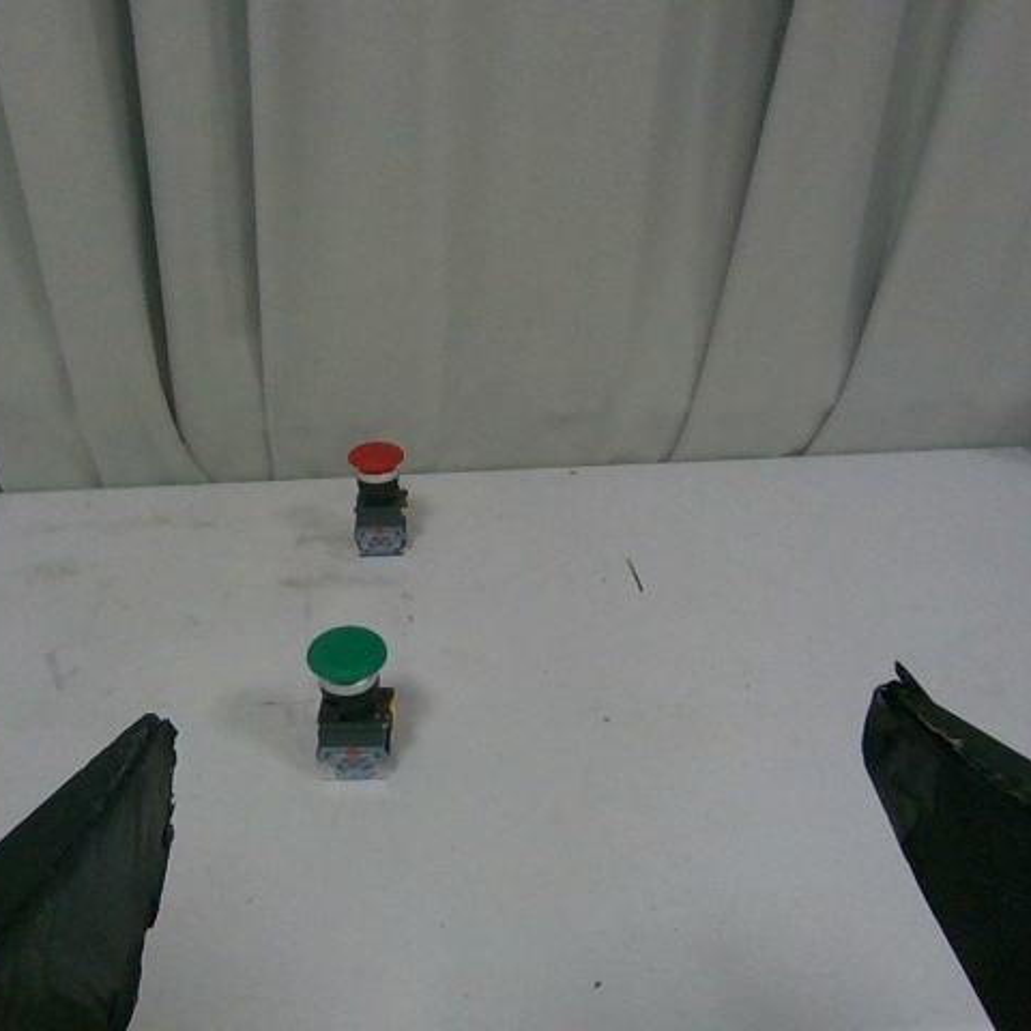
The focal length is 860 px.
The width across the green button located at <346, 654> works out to 3.6 centimetres.
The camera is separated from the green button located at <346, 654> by 40.4 centimetres.
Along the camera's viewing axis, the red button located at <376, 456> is 58.1 centimetres out.
